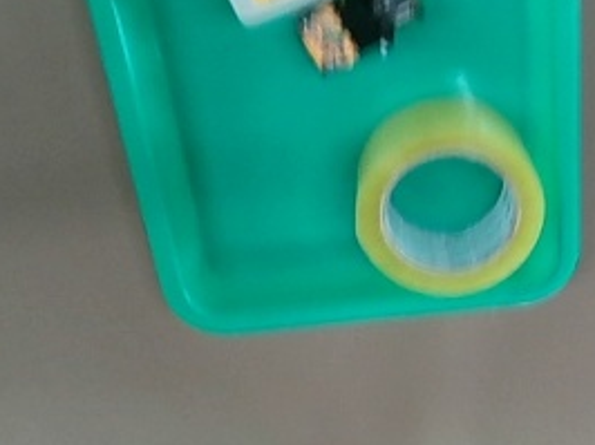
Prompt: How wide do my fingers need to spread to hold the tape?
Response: 10.7 cm

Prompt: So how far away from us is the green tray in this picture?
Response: 53.0 cm

